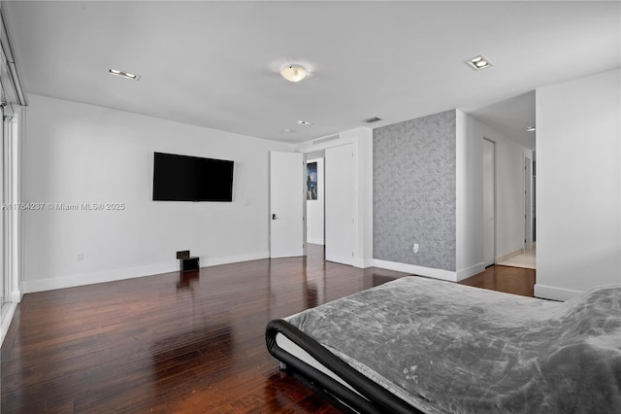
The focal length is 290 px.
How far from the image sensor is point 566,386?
1042 mm

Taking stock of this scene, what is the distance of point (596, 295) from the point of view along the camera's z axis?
1627 mm

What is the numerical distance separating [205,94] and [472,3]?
3.21 metres

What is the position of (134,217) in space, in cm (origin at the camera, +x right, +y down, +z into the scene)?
(-295, 17, 488)

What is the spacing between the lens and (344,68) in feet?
10.5

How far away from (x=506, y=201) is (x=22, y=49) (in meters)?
8.22

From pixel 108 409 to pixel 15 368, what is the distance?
105 cm

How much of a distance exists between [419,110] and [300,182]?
3288 millimetres

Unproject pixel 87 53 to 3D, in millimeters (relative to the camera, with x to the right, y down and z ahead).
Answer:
(-2247, -1542, 2934)

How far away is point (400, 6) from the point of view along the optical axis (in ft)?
7.30

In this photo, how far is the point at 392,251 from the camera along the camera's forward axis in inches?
214

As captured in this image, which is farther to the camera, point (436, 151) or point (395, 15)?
point (436, 151)

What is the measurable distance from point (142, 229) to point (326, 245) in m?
3.54

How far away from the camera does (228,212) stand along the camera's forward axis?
606 cm

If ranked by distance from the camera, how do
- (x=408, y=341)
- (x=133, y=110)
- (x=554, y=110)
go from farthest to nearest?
(x=133, y=110) > (x=554, y=110) > (x=408, y=341)

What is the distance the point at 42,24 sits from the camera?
2.46 metres

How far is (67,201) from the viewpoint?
429 cm

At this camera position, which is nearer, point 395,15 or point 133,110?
point 395,15

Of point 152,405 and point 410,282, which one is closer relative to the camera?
point 152,405

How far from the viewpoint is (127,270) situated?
188 inches

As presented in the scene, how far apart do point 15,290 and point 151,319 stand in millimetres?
2010

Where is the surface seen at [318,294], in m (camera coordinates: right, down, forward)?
(0.11, 1.15, 3.81)

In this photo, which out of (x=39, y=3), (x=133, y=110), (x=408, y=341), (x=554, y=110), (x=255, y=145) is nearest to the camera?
(x=408, y=341)
